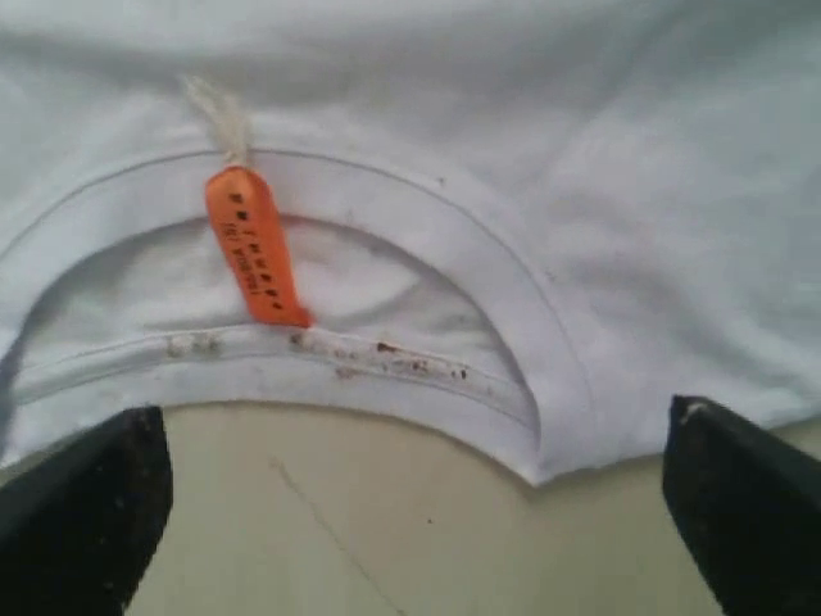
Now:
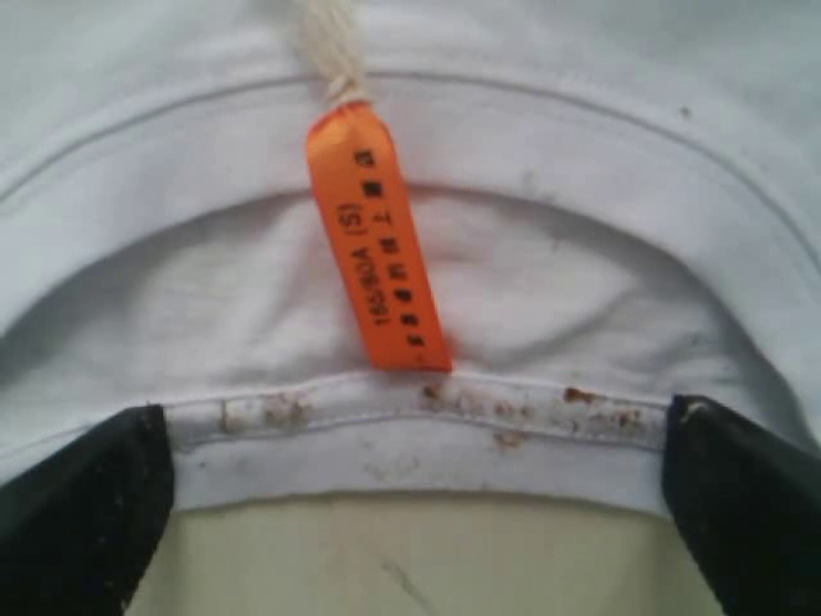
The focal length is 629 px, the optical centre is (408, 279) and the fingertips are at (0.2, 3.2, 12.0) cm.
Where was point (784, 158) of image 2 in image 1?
[503, 210]
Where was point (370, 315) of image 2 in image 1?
[248, 288]
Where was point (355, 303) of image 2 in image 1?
[239, 281]
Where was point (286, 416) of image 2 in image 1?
[207, 346]
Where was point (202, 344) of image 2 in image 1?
[157, 304]
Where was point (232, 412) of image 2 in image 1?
[175, 344]
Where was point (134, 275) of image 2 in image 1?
[118, 261]
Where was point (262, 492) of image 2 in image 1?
[194, 398]
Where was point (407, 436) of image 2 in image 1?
[282, 367]
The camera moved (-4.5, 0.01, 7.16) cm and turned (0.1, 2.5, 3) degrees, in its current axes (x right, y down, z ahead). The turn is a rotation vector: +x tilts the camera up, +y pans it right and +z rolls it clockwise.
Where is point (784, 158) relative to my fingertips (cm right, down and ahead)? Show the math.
Match in image 1: (503, 210)
Lens distortion: small
Without the rotation = (503, 210) rotated by (-0.1, -2.5, -3) degrees = (471, 207)
Parallax in x = 471 − 784 = -313 px
Pixels from centre = 471 − 408 = 63 px
Depth = (focal length × move right − pixels from centre × move ahead) / parallax = (629 × (-4.5) − 63 × 7.16) / (-313) = (-2830.5 − 451.08) / (-313) = -3281.58 / (-313) = 10.5 cm
Right of the camera = (x − centre x) × depth / focal length = (784 − 408) × 10.5 / 629 = 6.3 cm
Down from the camera = (y − centre y) × depth / focal length = (158 − 279) × 10.5 / 629 = -2.0 cm
Offset = (right, down, depth) − fingertips = (6.3, -2.0, 10.5) − (0.2, 3.2, 12.0) = (6.1, -5.2, -1.5) cm
Would the fingertips close on that exact spot? no
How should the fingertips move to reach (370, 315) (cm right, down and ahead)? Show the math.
Match in image 1: (248, 288)
Lens distortion: small
Without the rotation = (248, 288) rotated by (-0.1, -2.5, -3) degrees = (219, 298)
Parallax in x = 219 − 370 = -151 px
Pixels from centre = 219 − 408 = -189 px
Depth = (focal length × move right − pixels from centre × move ahead) / parallax = (629 × (-4.5) − (-189) × 7.16) / (-151) = (-2830.5 − (-1353.24)) / (-151) = -1477.26 / (-151) = 9.8 cm
Right of the camera = (x − centre x) × depth / focal length = (370 − 408) × 9.8 / 629 = -0.6 cm
Down from the camera = (y − centre y) × depth / focal length = (315 − 279) × 9.8 / 629 = 0.6 cm
Offset = (right, down, depth) − fingertips = (-0.6, 0.6, 9.8) − (0.2, 3.2, 12.0) = (-0.8, -2.6, -2.2) cm
Would the fingertips close on that exact spot? no
